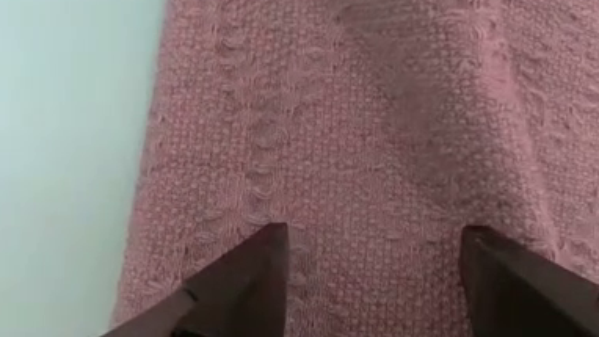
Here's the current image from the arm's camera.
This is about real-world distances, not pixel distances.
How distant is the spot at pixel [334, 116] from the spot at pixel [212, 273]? Around 5.2 cm.
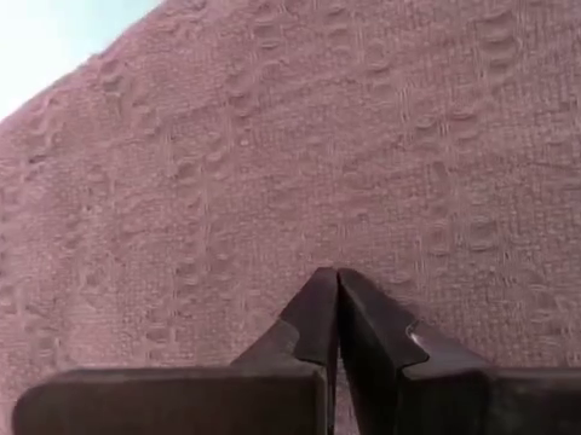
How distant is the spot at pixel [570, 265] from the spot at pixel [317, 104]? Around 8.0 cm.
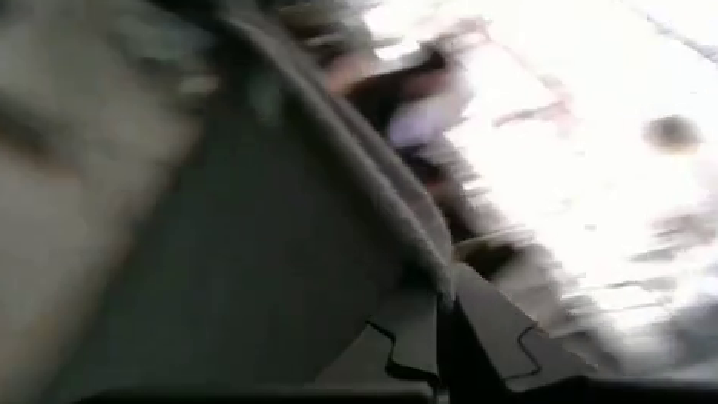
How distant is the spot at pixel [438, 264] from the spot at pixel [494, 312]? Around 2.1 cm.
